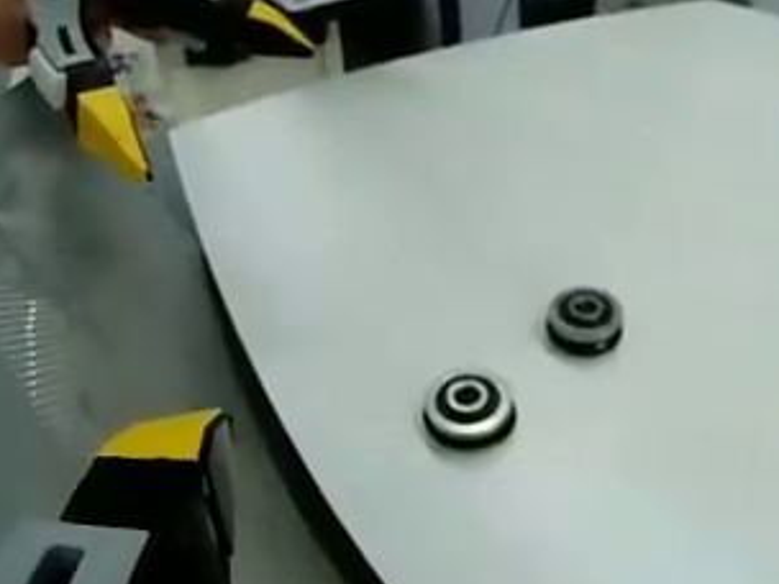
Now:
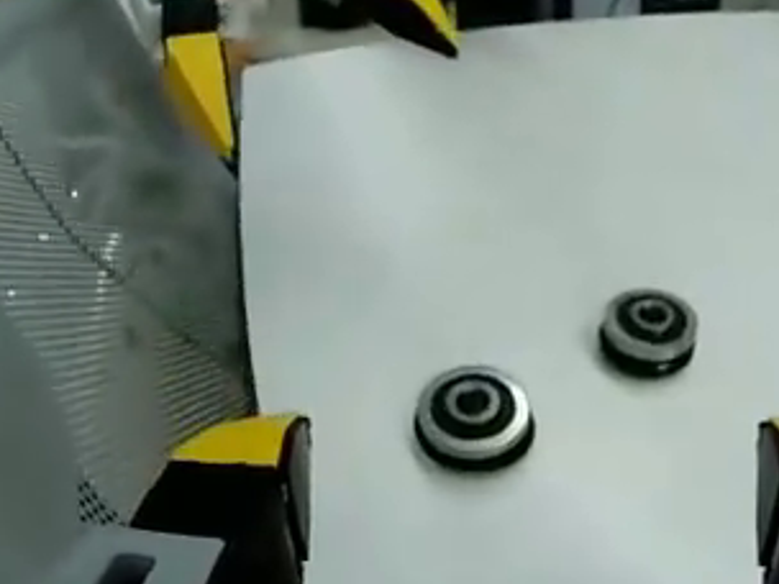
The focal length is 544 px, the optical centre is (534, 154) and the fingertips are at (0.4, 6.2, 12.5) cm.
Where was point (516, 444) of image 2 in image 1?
[504, 425]
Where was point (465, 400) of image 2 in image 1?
[460, 395]
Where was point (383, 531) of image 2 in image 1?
[419, 508]
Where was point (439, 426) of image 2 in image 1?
[443, 416]
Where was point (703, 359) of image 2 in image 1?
[632, 336]
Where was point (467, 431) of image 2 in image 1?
[465, 418]
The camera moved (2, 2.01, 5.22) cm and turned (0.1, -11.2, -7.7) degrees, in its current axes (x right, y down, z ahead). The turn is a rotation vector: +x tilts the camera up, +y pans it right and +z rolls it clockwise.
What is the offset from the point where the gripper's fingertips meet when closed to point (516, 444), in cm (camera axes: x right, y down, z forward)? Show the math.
Same point in image 1: (504, 425)
Lens distortion: too large to triangulate
Estimated depth ≈ 17.3 cm
Right of the camera ≈ -0.6 cm
Down from the camera ≈ 10.3 cm
Offset = (right, down, depth) − fingertips = (-0.6, 10.3, 17.3) − (0.4, 6.2, 12.5) = (-1.0, 4.1, 4.8) cm
Between the fingers? no
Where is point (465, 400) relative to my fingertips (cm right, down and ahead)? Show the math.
Same point in image 1: (460, 395)
Lens distortion: too large to triangulate
Estimated depth ≈ 18.2 cm
Right of the camera ≈ -2.5 cm
Down from the camera ≈ 8.9 cm
Offset = (right, down, depth) − fingertips = (-2.5, 8.9, 18.2) − (0.4, 6.2, 12.5) = (-2.9, 2.7, 5.7) cm
Between the fingers? no
